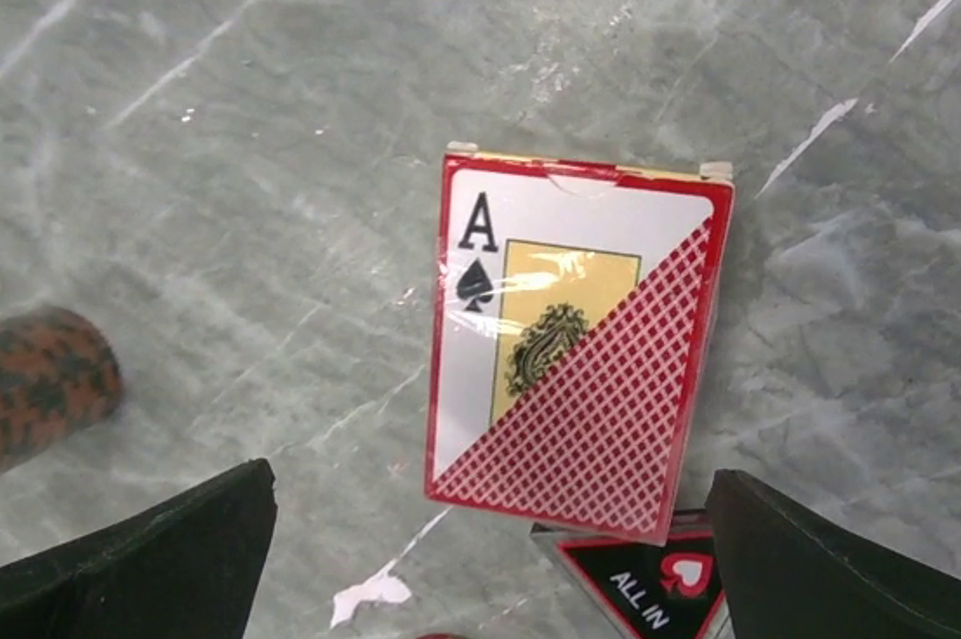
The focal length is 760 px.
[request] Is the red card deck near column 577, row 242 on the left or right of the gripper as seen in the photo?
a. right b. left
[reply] a
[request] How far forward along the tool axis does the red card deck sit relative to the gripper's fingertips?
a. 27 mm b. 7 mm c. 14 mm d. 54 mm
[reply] d
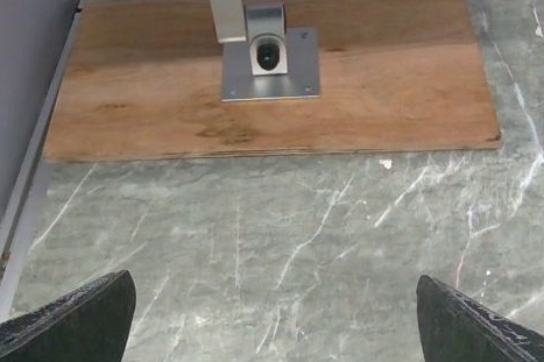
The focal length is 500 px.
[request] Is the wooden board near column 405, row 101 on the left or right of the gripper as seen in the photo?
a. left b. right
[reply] b
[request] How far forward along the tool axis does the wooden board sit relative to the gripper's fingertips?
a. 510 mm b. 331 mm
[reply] b
